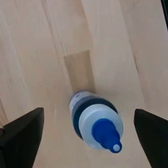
What's the distance to the blue food coloring bottle located at (x=95, y=124) from the camera position? Reply in plain English.
Along the camera's viewing axis, the blue food coloring bottle located at (x=95, y=124) is 0.096 metres out.
